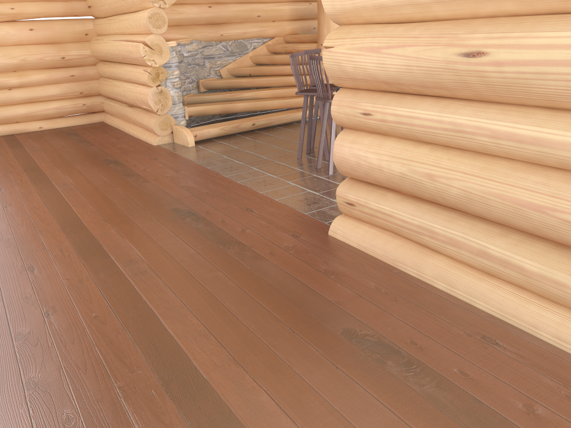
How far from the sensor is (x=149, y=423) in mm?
2244

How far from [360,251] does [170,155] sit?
4.11 meters

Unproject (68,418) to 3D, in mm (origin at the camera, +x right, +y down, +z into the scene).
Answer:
(-1009, 952, 2303)

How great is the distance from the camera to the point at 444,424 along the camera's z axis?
2145 millimetres

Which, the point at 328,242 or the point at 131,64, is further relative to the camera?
the point at 131,64

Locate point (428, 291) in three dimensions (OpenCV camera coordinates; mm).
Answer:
(922, 501, 3187)

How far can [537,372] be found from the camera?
7.95ft

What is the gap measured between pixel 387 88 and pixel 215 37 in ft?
21.0

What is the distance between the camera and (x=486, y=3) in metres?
2.69

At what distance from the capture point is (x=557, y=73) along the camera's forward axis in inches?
91.2

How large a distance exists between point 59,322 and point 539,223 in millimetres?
2846

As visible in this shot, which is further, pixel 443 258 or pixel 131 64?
pixel 131 64

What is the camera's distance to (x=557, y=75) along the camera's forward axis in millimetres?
2322

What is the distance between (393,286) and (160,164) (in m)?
4.25

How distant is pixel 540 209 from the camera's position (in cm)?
254

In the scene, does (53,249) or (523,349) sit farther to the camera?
(53,249)

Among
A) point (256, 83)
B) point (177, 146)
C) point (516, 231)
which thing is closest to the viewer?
point (516, 231)

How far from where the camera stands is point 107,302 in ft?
10.7

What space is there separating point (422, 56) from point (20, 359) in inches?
114

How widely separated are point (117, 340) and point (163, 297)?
500 millimetres

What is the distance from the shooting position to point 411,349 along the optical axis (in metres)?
2.65

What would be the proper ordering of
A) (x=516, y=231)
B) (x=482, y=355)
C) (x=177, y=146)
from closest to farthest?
(x=482, y=355) < (x=516, y=231) < (x=177, y=146)

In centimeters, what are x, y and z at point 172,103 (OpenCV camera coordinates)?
(-174, -170, 760)
